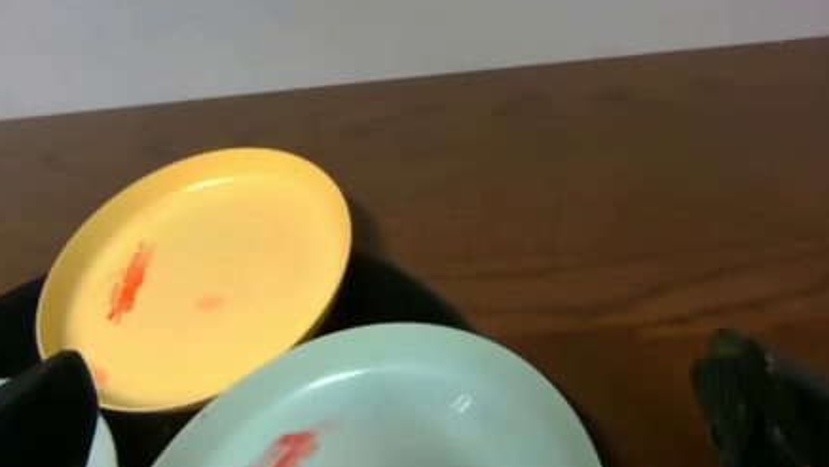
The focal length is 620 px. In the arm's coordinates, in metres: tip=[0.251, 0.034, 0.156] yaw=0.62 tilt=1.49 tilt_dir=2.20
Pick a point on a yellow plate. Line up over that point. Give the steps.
Yellow plate: at (198, 274)
Going straight down, the gripper lands: below the picture
Error right in the picture: about -0.133 m
Error up in the picture: about 0.220 m
Picture right, in the arm's axes = (cos(yaw), sin(yaw)) = (cos(0.62), sin(0.62)) = (0.814, 0.581)
Picture up, in the arm's axes = (-sin(yaw), cos(yaw)) = (-0.581, 0.814)
Move = error right * picture right + error up * picture up = -0.133 * (0.814, 0.581) + 0.220 * (-0.581, 0.814) = (-0.236, 0.102) m
Target = tip + move = (0.251, 0.034) + (-0.236, 0.102) = (0.015, 0.136) m
Distance to move = sqrt((-0.236)^2 + 0.102^2) = 0.257 m
Lined up to begin with (within 0.02 m)? 0.257 >= 0.02, so no
